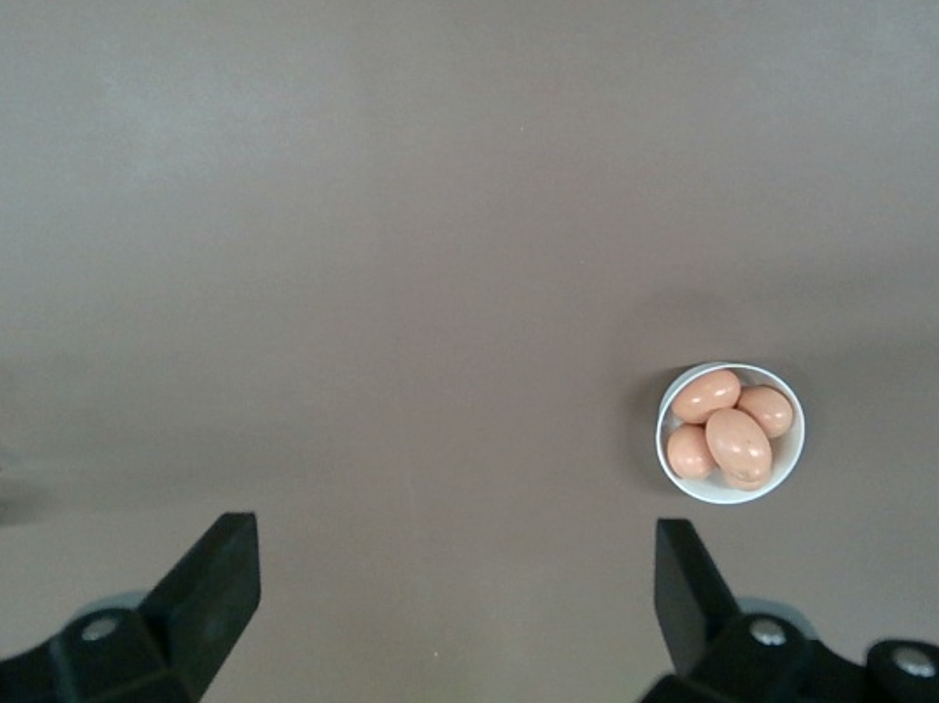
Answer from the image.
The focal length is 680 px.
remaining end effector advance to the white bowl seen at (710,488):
0.368 metres
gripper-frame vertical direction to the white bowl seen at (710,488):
Down
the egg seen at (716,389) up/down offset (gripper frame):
0.064 metres down
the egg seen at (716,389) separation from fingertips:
0.407 metres
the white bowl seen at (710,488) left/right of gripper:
Right
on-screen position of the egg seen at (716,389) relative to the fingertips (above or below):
Above
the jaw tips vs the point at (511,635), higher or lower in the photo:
Higher
